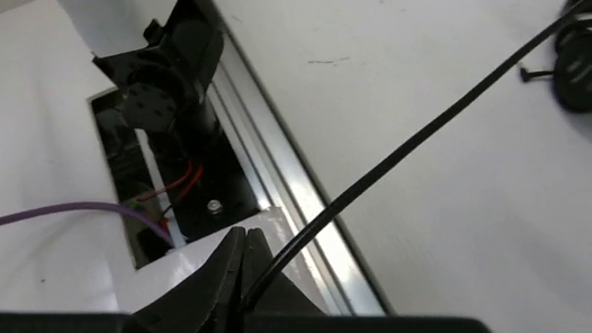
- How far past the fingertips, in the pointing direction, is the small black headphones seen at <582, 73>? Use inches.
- Around 8.7 in
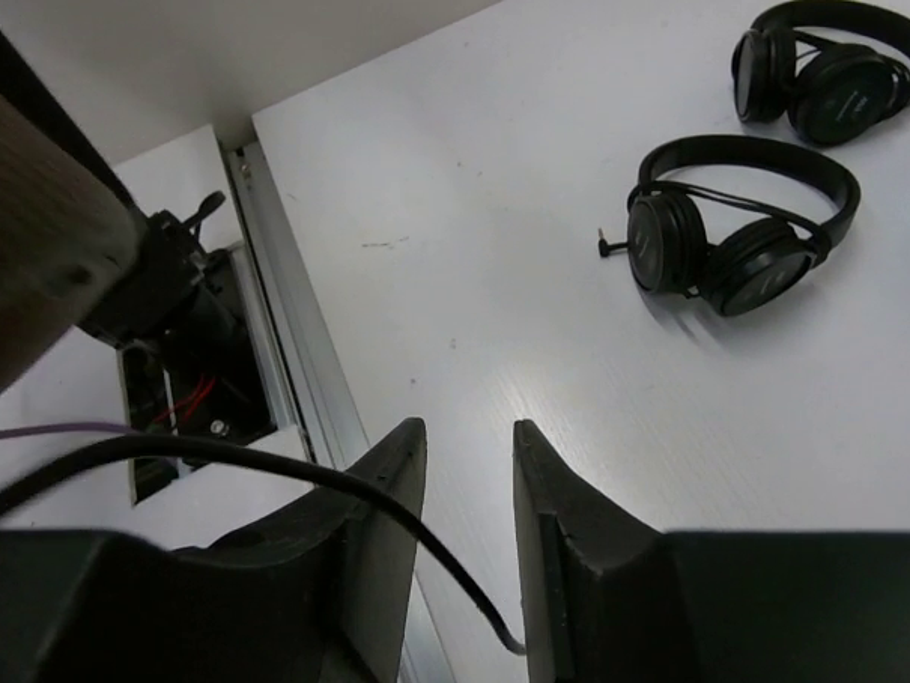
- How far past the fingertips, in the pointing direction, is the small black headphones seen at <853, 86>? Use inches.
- Around 13.3 in
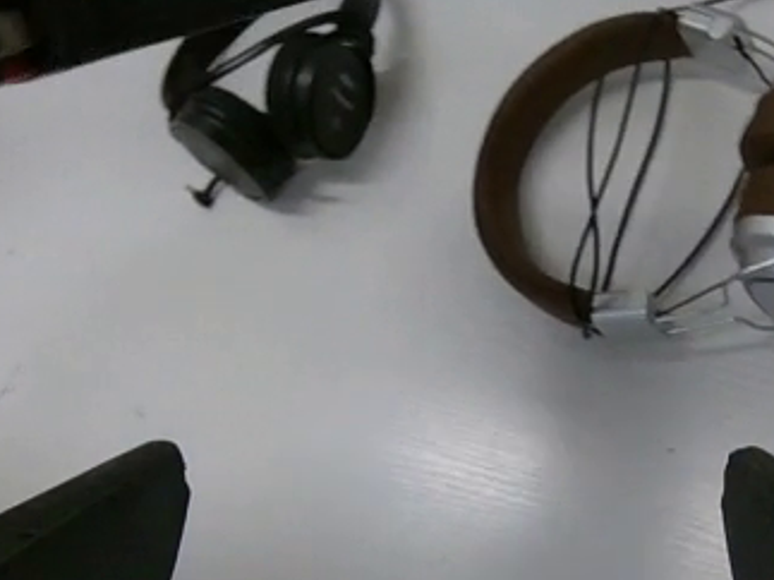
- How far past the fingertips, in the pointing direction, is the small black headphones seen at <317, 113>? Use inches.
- Around 12.9 in
